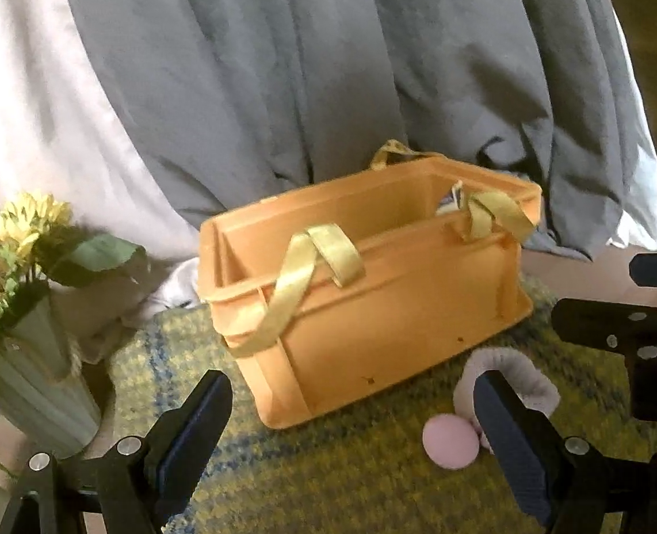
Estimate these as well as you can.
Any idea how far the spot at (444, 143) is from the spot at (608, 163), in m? around 0.235 m
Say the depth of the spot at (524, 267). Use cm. around 41.9 cm
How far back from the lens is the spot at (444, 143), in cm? around 46.7 cm
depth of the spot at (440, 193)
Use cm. around 40.1 cm
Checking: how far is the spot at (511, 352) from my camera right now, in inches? around 9.1 in
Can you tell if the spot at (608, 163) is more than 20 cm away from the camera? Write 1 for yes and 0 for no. 1
